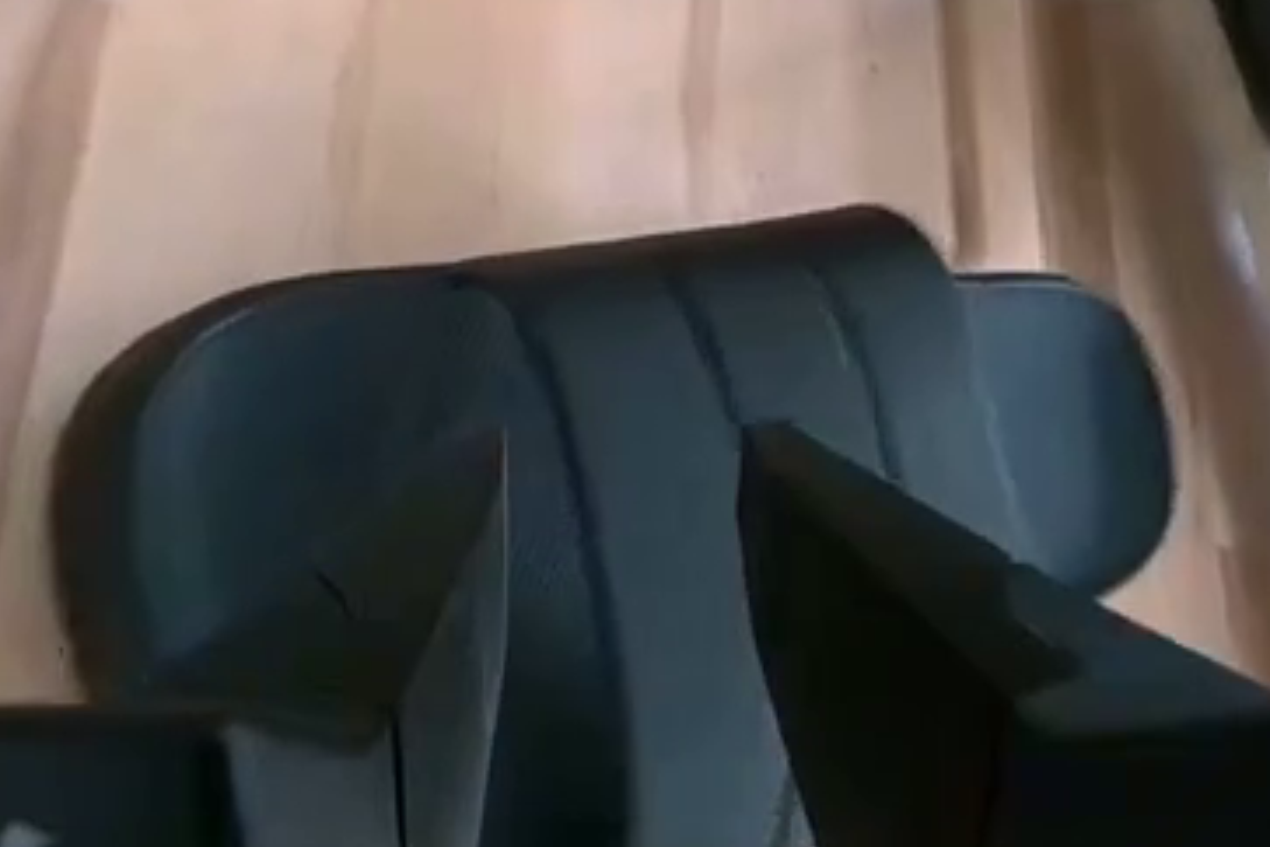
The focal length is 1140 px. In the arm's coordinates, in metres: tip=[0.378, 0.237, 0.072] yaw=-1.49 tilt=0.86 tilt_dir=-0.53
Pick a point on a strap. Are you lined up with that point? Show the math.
Strap: pixel (614, 463)
Where the gripper would land if it went straight down: (303, 528)
Offset right in the picture ≈ 0.023 m
Offset up in the picture ≈ 0.006 m
Picture right, in the arm's axes = (cos(yaw), sin(yaw)) = (cos(-1.49), sin(-1.49)) = (0.081, -0.997)
Picture up, in the arm's axes = (-sin(yaw), cos(yaw)) = (0.997, 0.081)
Move = offset right × picture right + offset up × picture up = 0.023 × (0.081, -0.997) + 0.006 × (0.997, 0.081) = (0.008, -0.022) m
Target = tip + move = (0.378, 0.237) + (0.008, -0.022) = (0.386, 0.215) m
Distance to move = √(0.008² + (-0.022)²) = 0.023 m
Lined up (within 0.02 m)? 0.023 ≥ 0.02, so no
